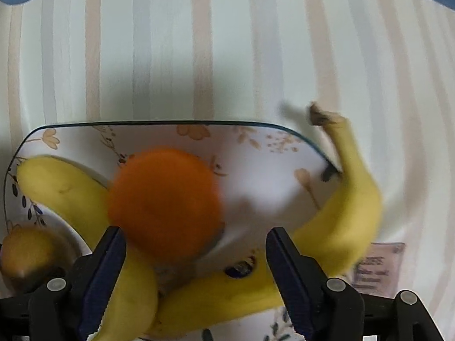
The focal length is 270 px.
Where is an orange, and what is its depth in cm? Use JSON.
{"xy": [167, 210], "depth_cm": 12.5}
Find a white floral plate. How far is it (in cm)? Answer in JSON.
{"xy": [258, 141], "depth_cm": 13.9}
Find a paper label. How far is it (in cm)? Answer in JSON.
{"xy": [377, 267], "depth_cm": 12.5}
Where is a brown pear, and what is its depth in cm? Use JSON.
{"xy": [28, 254], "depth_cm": 14.8}
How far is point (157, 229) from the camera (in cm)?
12.7
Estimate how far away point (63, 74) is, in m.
0.174
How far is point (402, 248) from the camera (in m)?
0.121
